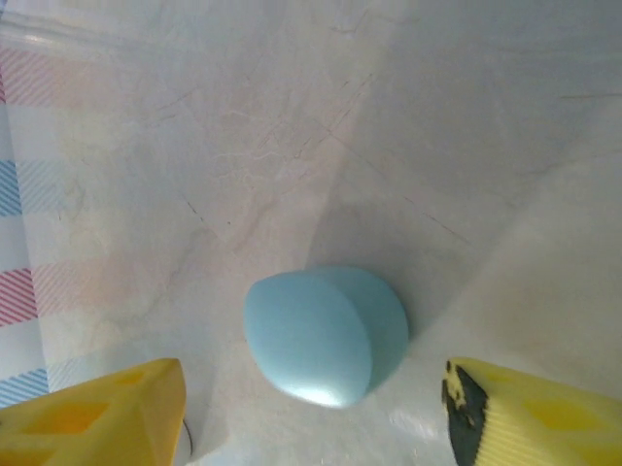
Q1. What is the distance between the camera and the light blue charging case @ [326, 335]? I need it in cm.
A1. Around 11.0 cm.

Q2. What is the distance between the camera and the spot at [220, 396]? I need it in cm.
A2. Around 21.2 cm.

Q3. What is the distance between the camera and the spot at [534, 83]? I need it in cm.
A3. Around 8.8 cm.

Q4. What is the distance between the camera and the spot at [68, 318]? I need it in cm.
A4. Around 44.5 cm.

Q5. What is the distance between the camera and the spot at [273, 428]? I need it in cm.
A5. Around 18.0 cm.

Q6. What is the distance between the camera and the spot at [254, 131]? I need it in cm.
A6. Around 16.2 cm.

